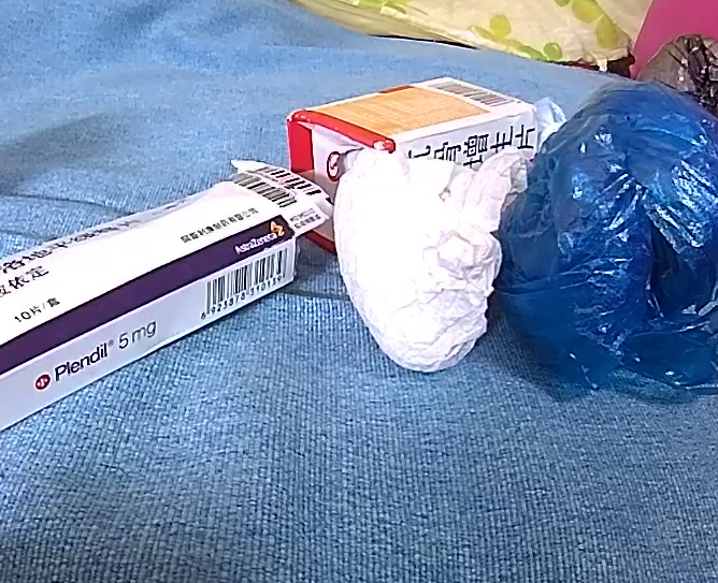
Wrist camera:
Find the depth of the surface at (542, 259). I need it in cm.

15.4 centimeters

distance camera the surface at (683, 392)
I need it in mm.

173 millimeters

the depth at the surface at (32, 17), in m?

0.441 meters

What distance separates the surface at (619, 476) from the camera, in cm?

14.4 centimeters

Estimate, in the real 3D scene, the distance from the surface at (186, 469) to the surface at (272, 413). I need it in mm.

26 millimeters

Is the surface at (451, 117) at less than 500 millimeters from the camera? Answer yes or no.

yes

